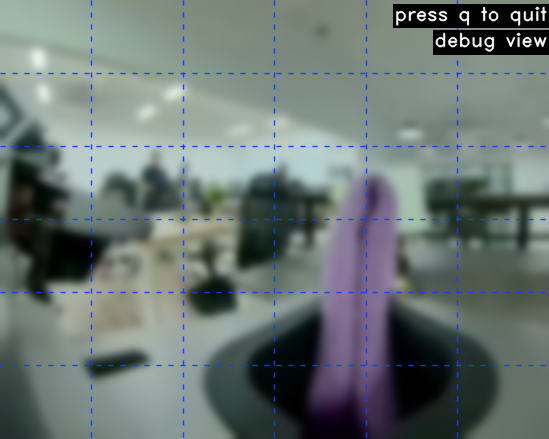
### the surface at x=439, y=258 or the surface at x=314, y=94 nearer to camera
the surface at x=439, y=258

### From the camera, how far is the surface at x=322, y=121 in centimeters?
approx. 396 cm

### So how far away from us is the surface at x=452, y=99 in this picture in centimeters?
approx. 345 cm

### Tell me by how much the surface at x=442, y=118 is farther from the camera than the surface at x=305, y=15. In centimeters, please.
approx. 198 cm

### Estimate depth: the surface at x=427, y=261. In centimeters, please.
approx. 81 cm

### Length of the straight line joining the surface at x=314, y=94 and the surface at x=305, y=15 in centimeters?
approx. 134 cm

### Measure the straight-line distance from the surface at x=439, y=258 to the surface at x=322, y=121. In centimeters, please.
approx. 375 cm

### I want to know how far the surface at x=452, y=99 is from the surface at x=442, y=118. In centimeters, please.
approx. 104 cm

